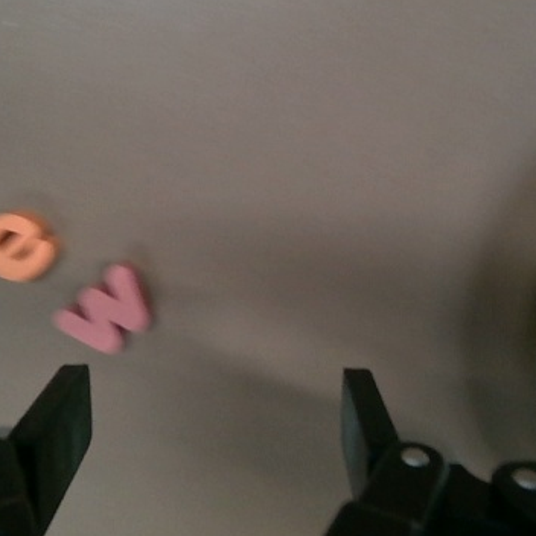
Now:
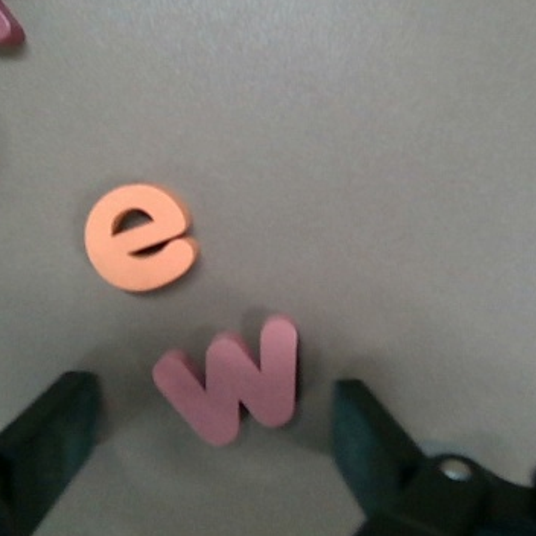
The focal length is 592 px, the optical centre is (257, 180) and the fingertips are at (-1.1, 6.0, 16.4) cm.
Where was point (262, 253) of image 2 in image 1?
[97, 229]
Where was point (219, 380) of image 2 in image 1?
[96, 314]
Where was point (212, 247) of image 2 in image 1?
[67, 236]
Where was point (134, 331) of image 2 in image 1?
[37, 302]
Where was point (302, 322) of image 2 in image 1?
[139, 263]
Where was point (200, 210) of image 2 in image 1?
[52, 217]
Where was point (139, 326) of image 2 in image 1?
[39, 299]
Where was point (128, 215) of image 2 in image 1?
[4, 235]
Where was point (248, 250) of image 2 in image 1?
[88, 230]
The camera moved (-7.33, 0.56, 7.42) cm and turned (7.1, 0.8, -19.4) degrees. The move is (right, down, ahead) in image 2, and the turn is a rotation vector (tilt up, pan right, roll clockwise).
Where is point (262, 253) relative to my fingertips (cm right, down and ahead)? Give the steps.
In image 1: (97, 229)
Lens distortion: small
Corrected for the turn = (97, 229) rotated by (-7.1, -0.8, 19.4) degrees = (66, 244)
Shift in x = 66 - 262 = -196 px
Pixels from centre = 66 - 257 = -191 px
Depth = (focal length * move right - pixels from centre * move ahead) / shift = (592 * (-7.33) - (-191) * 7.42) / (-196) = (-4339.36 - (-1417.22)) / (-196) = -2922.14 / (-196) = 14.9 cm
Right of the camera = (x - centre x) * depth / focal length = (262 - 257) * 14.9 / 592 = 0.1 cm
Down from the camera = (y - centre y) * depth / focal length = (253 - 180) * 14.9 / 592 = 1.8 cm
Offset = (right, down, depth) - fingertips = (0.1, 1.8, 14.9) - (-1.1, 6.0, 16.4) = (1.2, -4.2, -1.5) cm
Between the fingers? no
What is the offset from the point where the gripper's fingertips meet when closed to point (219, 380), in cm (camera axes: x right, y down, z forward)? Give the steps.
In image 1: (96, 314)
Lens distortion: small
Corrected for the turn = (96, 314) rotated by (-7.1, -0.8, 19.4) degrees = (33, 327)
Shift in x = 33 - 219 = -186 px
Pixels from centre = 33 - 257 = -224 px
Depth = (focal length * move right - pixels from centre * move ahead) / shift = (592 * (-7.33) - (-224) * 7.42) / (-186) = (-4339.36 - (-1662.08)) / (-186) = -2677.28 / (-186) = 14.4 cm
Right of the camera = (x - centre x) * depth / focal length = (219 - 257) * 14.4 / 592 = -0.9 cm
Down from the camera = (y - centre y) * depth / focal length = (380 - 180) * 14.4 / 592 = 4.9 cm
Offset = (right, down, depth) - fingertips = (-0.9, 4.9, 14.4) - (-1.1, 6.0, 16.4) = (0.2, -1.1, -2.0) cm
Between the fingers? maybe
